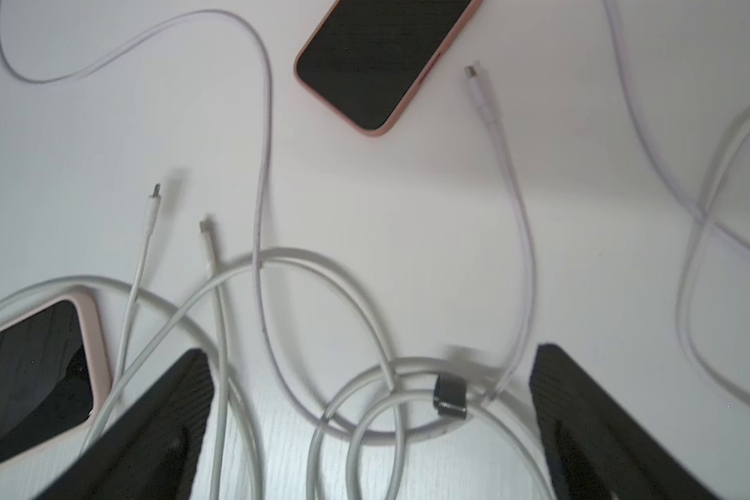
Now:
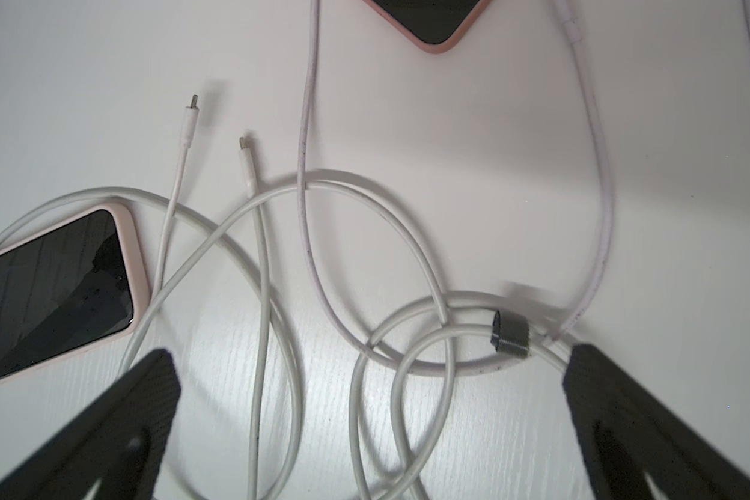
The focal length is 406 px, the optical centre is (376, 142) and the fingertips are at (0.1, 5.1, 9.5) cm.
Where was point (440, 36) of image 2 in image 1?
[376, 122]
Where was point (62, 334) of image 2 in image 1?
[18, 433]
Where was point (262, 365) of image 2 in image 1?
[220, 449]
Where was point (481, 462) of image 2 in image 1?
out of view
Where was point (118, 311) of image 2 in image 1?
[79, 402]
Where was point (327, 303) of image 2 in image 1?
[282, 379]
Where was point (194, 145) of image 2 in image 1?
[156, 231]
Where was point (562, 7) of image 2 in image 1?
[477, 94]
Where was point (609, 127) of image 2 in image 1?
[525, 195]
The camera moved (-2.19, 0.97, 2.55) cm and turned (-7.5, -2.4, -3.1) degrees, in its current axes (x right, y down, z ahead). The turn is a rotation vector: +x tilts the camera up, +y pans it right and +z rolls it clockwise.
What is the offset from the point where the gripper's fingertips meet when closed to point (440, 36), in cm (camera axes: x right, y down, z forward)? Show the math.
In image 1: (376, 122)
Lens distortion: small
With the camera's turn undone = (376, 122) rotated by (7.5, 2.4, 3.1) degrees = (396, 69)
Disparity in x = 396 − 440 = -44 px
Pixels from centre = 396 − 376 = 20 px
Depth = (focal length × move right − pixels from centre × move ahead) ÷ disparity = (406 × (-2.19) − 20 × 2.55) ÷ (-44) = (-889.14 − 51) ÷ (-44) = -940.14 ÷ (-44) = 21.4 cm
Right of the camera ≈ 3.4 cm
Down from the camera ≈ -5.2 cm
From the fingertips = (right, down, depth) − fingertips = (3.4, -5.2, 21.4) − (0.1, 5.1, 9.5) = (3.3, -10.3, 11.9) cm
Between the fingers? no
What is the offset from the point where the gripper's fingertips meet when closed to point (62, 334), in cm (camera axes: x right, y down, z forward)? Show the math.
In image 1: (18, 433)
Lens distortion: small
With the camera's turn undone = (18, 433) rotated by (7.5, 2.4, 3.1) degrees = (60, 334)
Disparity in x = 60 − 62 = -2 px, too small to triangulate
Depth by eye ≈ 25.4 cm
Right of the camera ≈ -19.7 cm
Down from the camera ≈ 11.2 cm
From the fingertips = (right, down, depth) − fingertips = (-19.7, 11.2, 25.4) − (0.1, 5.1, 9.5) = (-19.8, 6.1, 15.9) cm
Between the fingers? no
